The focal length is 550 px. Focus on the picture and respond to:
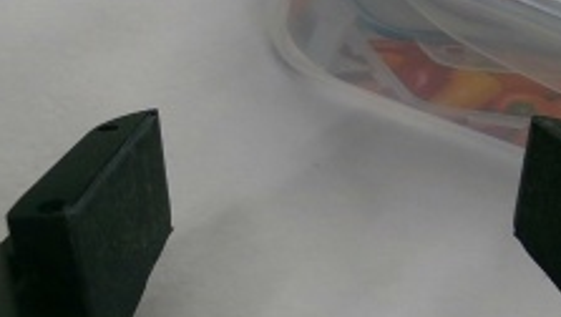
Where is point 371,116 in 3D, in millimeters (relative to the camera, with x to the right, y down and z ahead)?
(27, -12, 159)

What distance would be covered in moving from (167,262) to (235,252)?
0.052 ft

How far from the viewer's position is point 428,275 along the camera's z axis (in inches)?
5.38

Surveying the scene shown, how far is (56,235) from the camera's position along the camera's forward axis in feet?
0.233

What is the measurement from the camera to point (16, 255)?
0.073 metres

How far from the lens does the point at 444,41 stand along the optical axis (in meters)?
0.136

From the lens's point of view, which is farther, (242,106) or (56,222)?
(242,106)

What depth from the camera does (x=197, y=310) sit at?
12.0 cm

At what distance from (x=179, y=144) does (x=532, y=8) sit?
90 mm

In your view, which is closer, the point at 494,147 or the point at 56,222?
the point at 56,222

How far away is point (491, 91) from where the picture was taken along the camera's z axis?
0.148 m

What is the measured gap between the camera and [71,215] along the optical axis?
0.071m

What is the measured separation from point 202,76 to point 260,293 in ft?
0.207

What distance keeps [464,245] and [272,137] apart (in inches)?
2.32

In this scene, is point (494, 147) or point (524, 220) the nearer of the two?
point (524, 220)

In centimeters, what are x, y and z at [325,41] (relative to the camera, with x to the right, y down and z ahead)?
(1.3, -3.2, 15.0)

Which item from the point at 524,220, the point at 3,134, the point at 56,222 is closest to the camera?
the point at 56,222

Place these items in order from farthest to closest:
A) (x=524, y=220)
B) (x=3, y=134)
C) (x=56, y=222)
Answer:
(x=3, y=134)
(x=524, y=220)
(x=56, y=222)

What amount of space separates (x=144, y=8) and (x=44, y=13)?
27mm

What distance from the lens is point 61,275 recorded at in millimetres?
73

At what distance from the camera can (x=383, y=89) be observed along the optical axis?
6.26 inches

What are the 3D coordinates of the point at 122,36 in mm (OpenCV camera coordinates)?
(-44, -34, 154)
